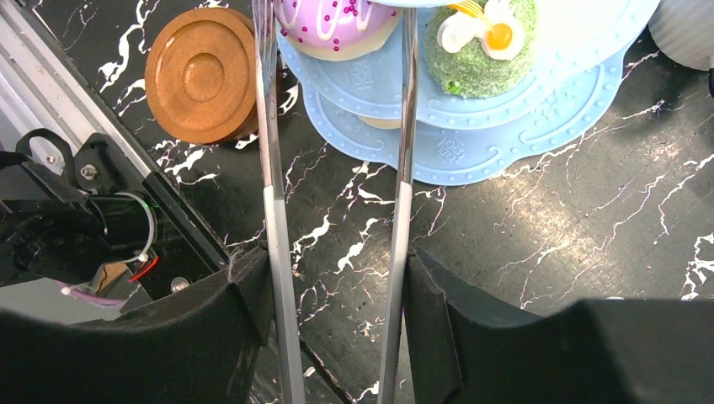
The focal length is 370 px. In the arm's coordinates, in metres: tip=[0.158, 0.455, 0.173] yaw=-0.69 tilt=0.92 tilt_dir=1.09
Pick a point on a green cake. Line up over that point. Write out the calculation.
Green cake: at (474, 76)
Spot straight below the gripper: (395, 231)
Offset right in the picture ≈ 0.056 m
Offset up in the picture ≈ 0.078 m
Picture right, in the arm's axes = (cos(yaw), sin(yaw)) = (cos(-0.69), sin(-0.69)) = (0.771, -0.637)
Picture up, in the arm's axes = (-sin(yaw), cos(yaw)) = (0.637, 0.771)
Move = offset right * picture right + offset up * picture up = 0.056 * (0.771, -0.637) + 0.078 * (0.637, 0.771) = (0.093, 0.024) m
New position = tip + move = (0.158, 0.455) + (0.093, 0.024) = (0.251, 0.479) m
Distance to move = sqrt(0.093^2 + 0.024^2) = 0.096 m
Lined up before moving (within 0.02 m)? 0.096 >= 0.02, so no
